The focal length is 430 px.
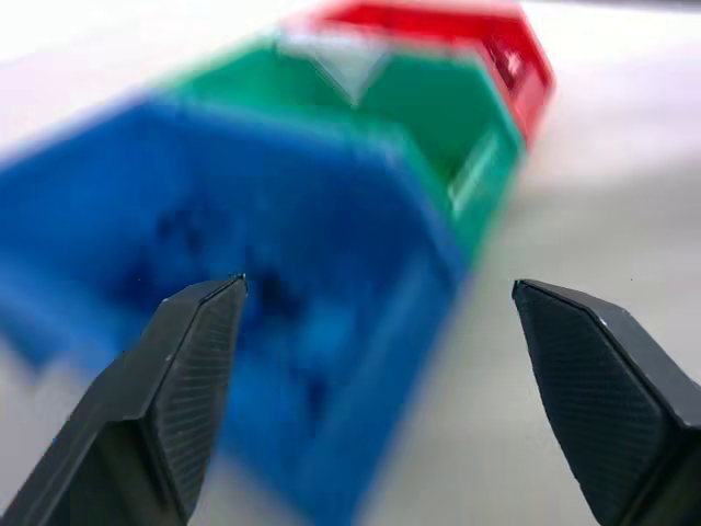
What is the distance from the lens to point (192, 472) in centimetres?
6.7

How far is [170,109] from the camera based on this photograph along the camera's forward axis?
0.691 feet

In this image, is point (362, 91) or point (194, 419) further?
point (362, 91)

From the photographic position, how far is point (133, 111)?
0.21 metres

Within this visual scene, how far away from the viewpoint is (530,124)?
0.29 meters

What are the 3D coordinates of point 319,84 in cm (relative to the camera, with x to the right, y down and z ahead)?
(-2.2, -12.5, 29.8)

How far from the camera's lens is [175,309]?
7.5 centimetres

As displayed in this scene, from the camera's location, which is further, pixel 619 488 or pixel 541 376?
pixel 541 376

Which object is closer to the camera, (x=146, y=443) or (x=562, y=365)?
(x=146, y=443)

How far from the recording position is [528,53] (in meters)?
0.33

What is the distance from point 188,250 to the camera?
0.23 meters

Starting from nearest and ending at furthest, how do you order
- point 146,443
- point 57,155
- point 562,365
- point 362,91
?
point 146,443 → point 562,365 → point 57,155 → point 362,91

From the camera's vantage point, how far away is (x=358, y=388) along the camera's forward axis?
4.99 inches

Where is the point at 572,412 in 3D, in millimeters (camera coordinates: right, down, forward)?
(39, 26, 76)

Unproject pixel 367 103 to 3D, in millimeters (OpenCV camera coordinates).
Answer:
(11, -109, 290)

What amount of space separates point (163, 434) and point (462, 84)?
0.25 m

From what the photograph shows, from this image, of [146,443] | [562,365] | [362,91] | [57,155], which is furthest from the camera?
[362,91]

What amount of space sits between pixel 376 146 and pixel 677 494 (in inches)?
5.40

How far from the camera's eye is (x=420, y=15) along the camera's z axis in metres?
0.36

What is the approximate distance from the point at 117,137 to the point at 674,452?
0.23 m

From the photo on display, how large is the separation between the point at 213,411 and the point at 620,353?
68 millimetres

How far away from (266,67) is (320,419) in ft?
0.84

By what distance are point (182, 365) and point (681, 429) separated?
0.07m
